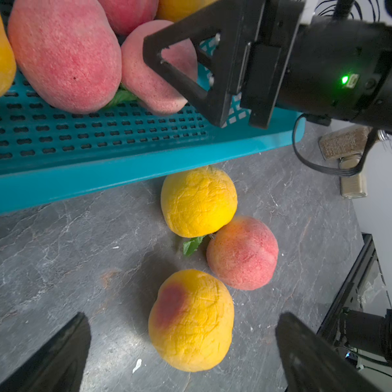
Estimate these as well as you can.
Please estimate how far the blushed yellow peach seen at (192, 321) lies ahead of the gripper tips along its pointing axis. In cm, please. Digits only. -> 5.1
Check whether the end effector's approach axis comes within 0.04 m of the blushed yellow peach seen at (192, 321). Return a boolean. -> false
